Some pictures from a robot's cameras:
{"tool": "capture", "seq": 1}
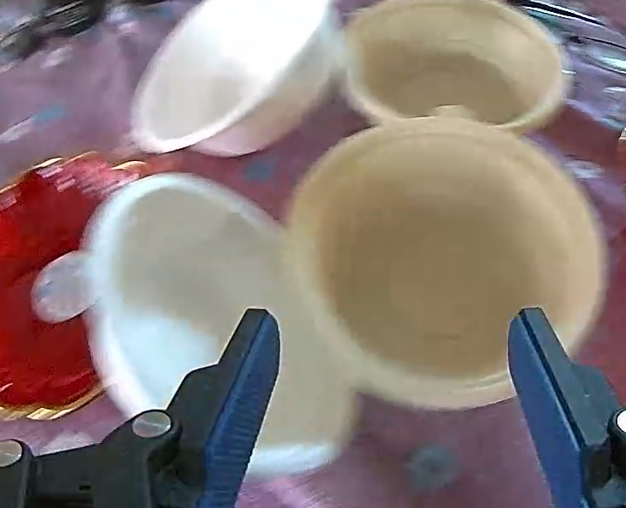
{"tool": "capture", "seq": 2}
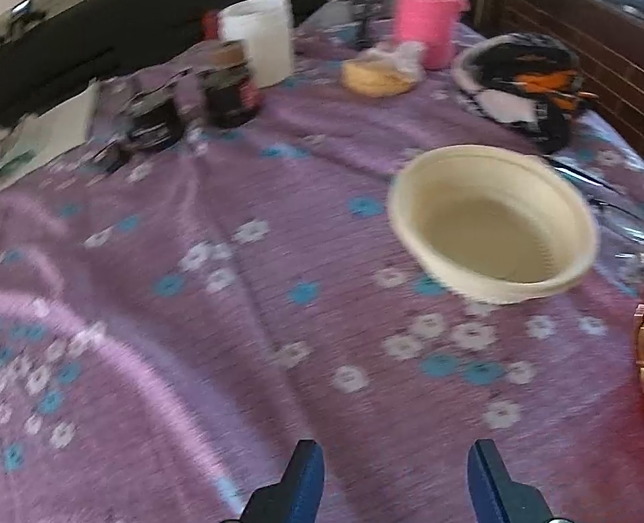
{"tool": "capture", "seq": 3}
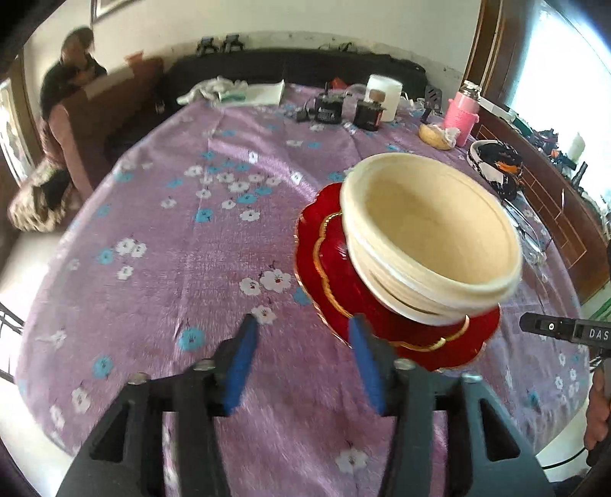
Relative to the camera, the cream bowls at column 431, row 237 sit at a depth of 18.8 cm.
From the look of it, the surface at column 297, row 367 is 16.3 cm from the camera.
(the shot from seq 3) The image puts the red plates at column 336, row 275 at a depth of 18.8 cm.
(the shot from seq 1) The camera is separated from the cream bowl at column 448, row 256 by 27.4 cm.
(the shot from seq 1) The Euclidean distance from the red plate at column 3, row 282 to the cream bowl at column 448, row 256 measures 26.3 cm.
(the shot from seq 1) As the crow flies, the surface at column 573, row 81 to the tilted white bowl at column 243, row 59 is 24.6 cm.
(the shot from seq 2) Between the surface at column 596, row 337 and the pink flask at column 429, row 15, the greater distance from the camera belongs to the pink flask at column 429, row 15.
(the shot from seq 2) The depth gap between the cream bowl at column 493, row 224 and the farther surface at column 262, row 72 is 17.5 cm.
